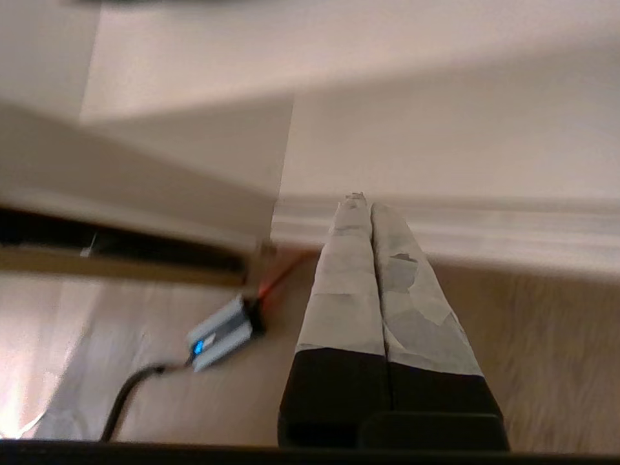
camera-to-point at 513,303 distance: 72.5 centimetres
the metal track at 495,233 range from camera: 69.6 centimetres
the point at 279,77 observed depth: 38.3 centimetres
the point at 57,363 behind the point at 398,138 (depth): 76.8 centimetres
